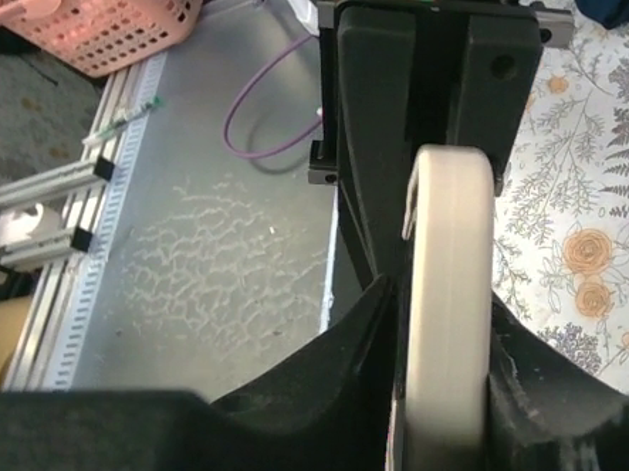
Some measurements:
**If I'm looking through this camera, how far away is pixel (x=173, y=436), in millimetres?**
approx. 37 millimetres

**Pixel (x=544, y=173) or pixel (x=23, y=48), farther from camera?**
pixel (x=23, y=48)

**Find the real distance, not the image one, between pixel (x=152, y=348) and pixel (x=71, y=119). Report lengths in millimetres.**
approx. 1947 millimetres

